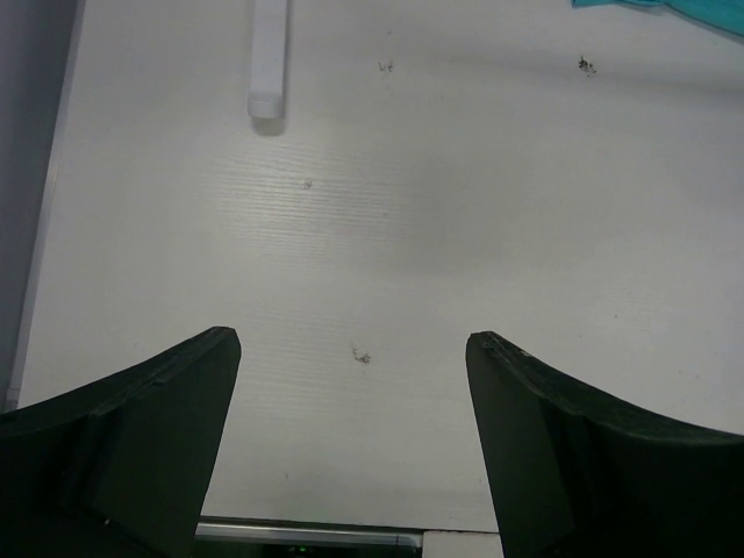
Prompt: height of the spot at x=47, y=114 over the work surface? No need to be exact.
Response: 0 millimeters

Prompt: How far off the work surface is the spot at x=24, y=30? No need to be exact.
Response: 19 millimeters

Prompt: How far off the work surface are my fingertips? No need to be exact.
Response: 249 millimeters

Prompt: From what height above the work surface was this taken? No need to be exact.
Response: 400 millimeters

